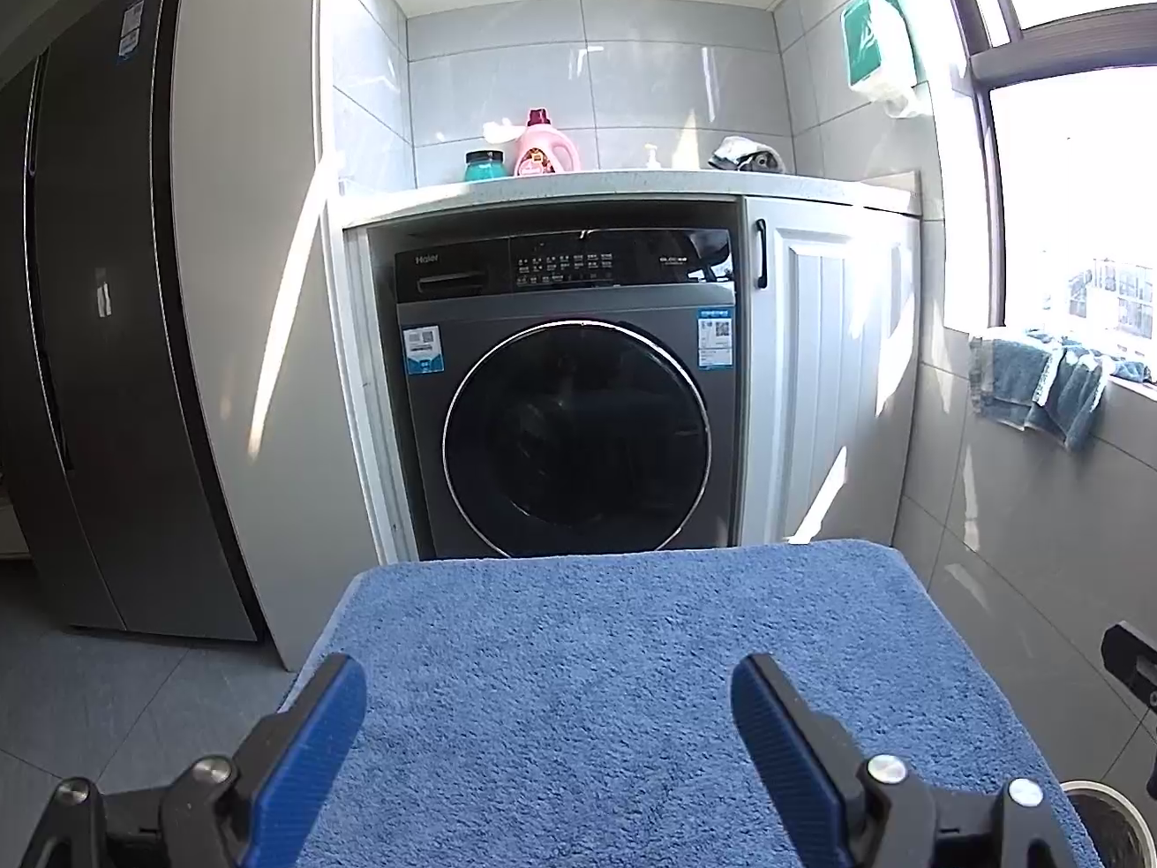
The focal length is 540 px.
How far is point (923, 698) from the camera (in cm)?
32.7
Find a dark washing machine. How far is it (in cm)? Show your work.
Location: (567, 411)
Edges: (408, 402), (737, 383)
Span in pixels = sqrt((737 - 408)^2 + (402 - 383)^2) = 330 px
Physical span ≈ 59.5 cm
Depth = focal length * physical span / span in pixels = 540 * 59.5 / 330 = 97.4 cm
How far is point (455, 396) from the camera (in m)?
0.918
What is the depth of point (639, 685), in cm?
39.2
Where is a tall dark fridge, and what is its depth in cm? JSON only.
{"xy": [108, 375], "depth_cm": 89.2}
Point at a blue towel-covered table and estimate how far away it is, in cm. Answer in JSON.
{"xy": [611, 622], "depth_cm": 46.9}
